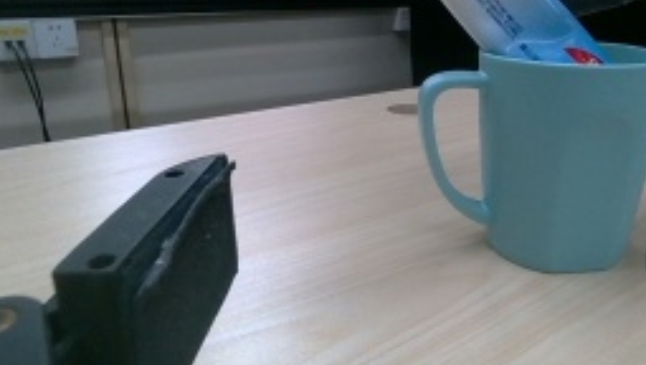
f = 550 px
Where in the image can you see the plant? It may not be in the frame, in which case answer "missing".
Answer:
missing
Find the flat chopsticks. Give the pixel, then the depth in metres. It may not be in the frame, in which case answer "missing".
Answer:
missing
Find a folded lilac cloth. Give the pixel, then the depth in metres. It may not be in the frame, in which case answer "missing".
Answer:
missing
